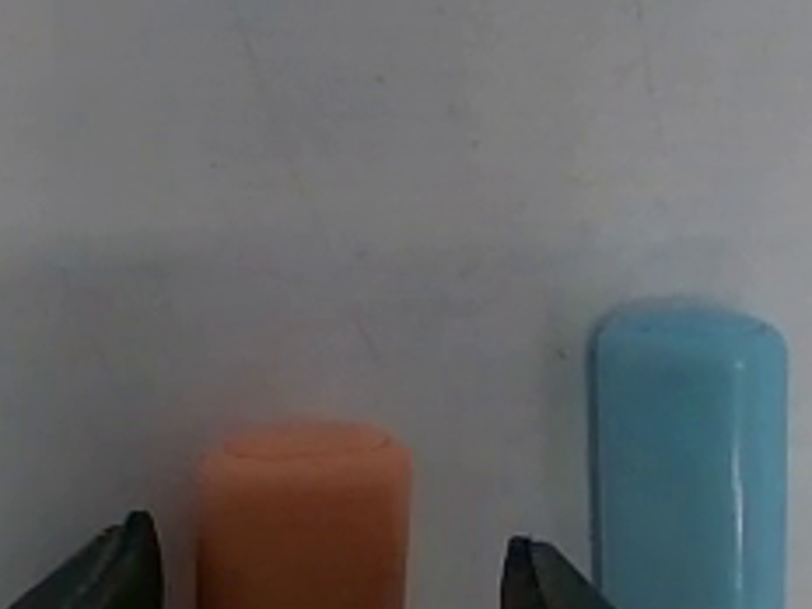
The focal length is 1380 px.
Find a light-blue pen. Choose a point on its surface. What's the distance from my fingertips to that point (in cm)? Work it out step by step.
Where the fingertips would meet: at (332, 564), depth ≈ 14.9 cm
Light-blue pen: at (684, 376), depth ≈ 16.2 cm
Ahead = object depth - fingertip depth = 16.2 - 14.9 = 1.3 cm
Right of the fingertips ≈ 4.1 cm
Down from the fingertips ≈ -2.1 cm
Total distance = sqrt(ahead^2 + right^2 + down^2) = sqrt(1.3^2 + 4.1^2 + (-2.1)^2) = 4.8 cm
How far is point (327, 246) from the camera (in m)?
0.153
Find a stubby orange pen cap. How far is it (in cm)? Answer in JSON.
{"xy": [302, 498], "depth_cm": 13.8}
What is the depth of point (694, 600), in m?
0.169
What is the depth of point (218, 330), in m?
0.150
